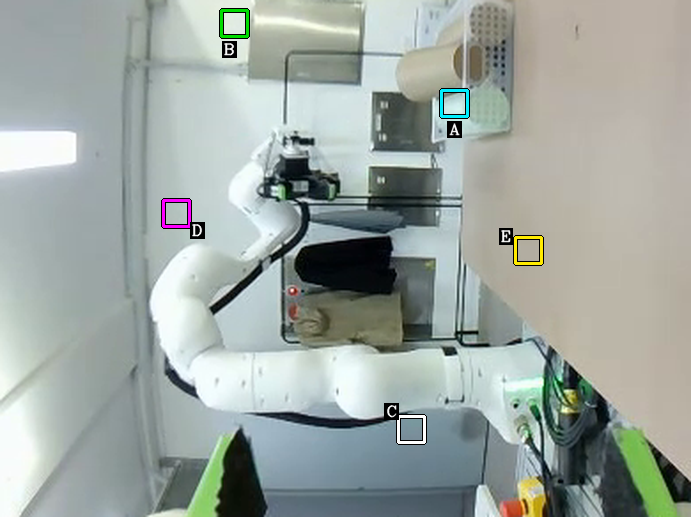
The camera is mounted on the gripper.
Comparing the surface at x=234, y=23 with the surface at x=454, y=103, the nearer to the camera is the surface at x=454, y=103.
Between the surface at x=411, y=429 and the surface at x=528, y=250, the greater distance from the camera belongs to the surface at x=411, y=429.
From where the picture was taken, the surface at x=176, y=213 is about 4.30 meters away.
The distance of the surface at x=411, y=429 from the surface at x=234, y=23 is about 2.99 meters.
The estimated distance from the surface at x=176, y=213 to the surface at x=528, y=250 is 3.76 meters.
